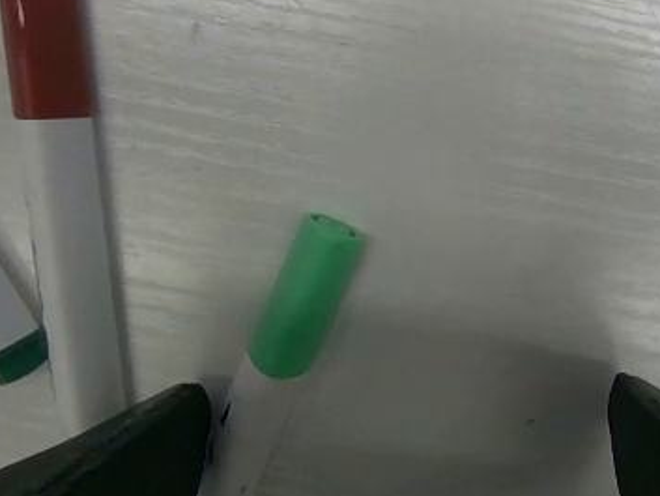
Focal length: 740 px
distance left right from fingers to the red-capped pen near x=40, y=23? 6 centimetres to the left
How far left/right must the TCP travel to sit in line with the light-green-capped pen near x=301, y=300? 2 centimetres to the left
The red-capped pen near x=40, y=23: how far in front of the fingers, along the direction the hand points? 3 centimetres
